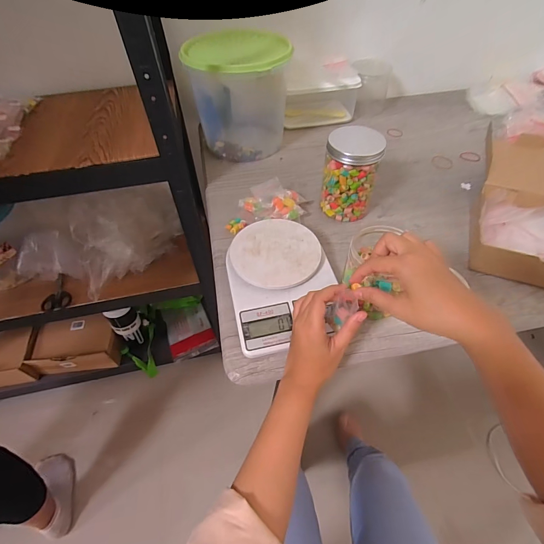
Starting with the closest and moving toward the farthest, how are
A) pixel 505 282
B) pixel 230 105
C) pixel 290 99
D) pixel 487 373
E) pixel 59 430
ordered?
pixel 487 373 < pixel 505 282 < pixel 290 99 < pixel 230 105 < pixel 59 430

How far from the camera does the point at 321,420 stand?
1.062 metres

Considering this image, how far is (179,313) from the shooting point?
118.8 centimetres

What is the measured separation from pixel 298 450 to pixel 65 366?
97.8 cm

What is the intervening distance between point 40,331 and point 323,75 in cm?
115.9

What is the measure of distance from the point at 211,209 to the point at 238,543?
49.4cm

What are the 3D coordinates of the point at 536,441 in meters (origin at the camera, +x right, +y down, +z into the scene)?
(0.207, 0.133, 0.254)

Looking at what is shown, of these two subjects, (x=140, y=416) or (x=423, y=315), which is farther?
(x=140, y=416)

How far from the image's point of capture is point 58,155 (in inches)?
22.19

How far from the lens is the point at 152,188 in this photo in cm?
93.5

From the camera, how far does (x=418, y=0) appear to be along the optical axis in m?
0.729

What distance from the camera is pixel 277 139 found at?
74.6cm

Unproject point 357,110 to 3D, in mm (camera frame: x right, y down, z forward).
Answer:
(216, -407, 817)

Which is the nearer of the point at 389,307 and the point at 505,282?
the point at 389,307

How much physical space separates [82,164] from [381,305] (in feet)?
1.729

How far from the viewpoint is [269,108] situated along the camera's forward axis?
722 millimetres

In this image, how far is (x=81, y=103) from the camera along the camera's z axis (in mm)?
687

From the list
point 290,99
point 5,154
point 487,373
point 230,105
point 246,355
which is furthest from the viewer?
point 230,105

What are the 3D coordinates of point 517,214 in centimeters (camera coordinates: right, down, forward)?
(39.5, -9.3, 52.2)

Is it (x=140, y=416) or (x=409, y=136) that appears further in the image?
(x=140, y=416)

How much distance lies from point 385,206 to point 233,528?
527 millimetres

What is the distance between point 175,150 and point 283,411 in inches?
17.86

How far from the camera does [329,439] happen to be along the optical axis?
103.8cm
